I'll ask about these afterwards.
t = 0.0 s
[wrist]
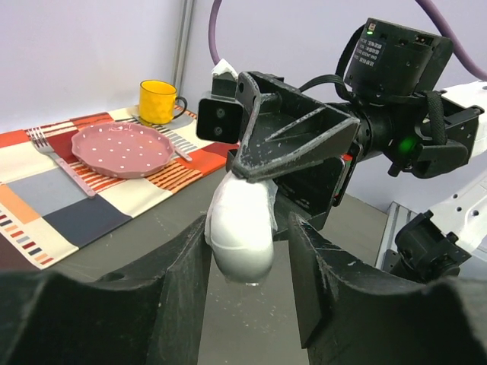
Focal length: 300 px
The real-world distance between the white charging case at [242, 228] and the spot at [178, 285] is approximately 0.04 m.
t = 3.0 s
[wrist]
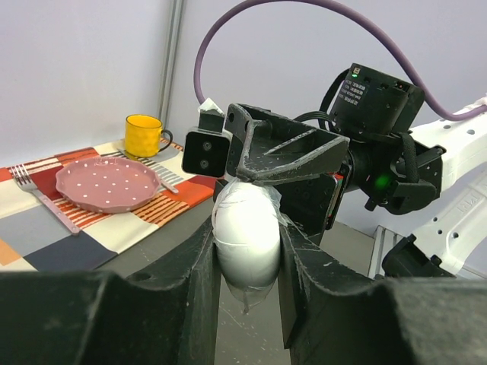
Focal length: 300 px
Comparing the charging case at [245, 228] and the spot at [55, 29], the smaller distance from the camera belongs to the charging case at [245, 228].
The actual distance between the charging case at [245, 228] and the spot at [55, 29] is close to 0.69 m.
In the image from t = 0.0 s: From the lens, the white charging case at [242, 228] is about 0.11 m away.
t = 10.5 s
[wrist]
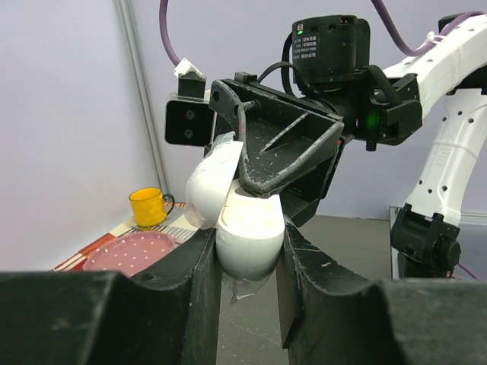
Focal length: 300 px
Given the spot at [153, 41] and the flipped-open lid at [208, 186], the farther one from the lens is the spot at [153, 41].
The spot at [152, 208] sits 0.80 m from the camera.
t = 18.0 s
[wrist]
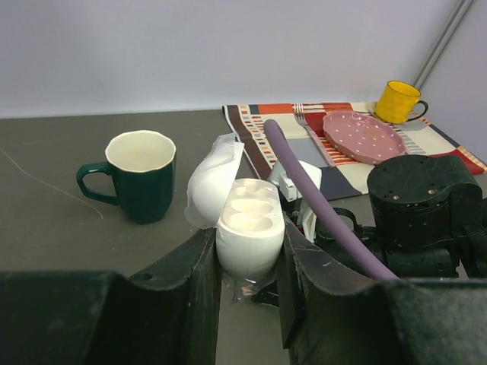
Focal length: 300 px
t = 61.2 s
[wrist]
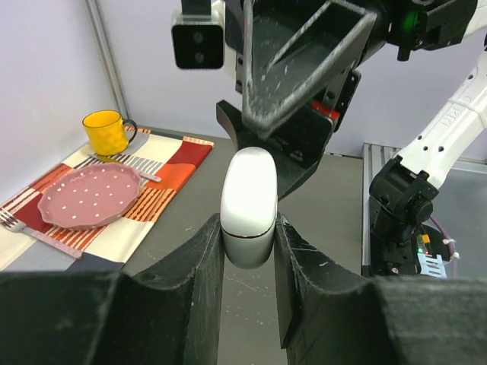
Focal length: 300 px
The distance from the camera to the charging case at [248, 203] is 0.11 m.
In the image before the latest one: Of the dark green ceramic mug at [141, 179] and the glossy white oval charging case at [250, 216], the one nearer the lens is the glossy white oval charging case.
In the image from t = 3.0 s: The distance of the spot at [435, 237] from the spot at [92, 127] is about 0.78 m.
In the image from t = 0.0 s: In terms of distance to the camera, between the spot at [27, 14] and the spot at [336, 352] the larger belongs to the spot at [27, 14].
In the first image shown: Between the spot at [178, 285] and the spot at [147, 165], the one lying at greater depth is the spot at [147, 165].
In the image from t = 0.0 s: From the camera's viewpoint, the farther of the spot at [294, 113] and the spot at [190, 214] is the spot at [190, 214].
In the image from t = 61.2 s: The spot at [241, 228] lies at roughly 0.11 m from the camera.
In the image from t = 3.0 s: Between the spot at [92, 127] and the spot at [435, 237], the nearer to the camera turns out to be the spot at [435, 237].
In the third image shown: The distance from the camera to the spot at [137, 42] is 0.88 m.
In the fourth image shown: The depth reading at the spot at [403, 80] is 0.91 m.
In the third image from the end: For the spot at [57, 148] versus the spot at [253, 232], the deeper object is the spot at [57, 148].
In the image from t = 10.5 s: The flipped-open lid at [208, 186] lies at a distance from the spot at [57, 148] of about 0.75 m.
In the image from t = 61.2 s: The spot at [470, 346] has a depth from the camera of 0.03 m.
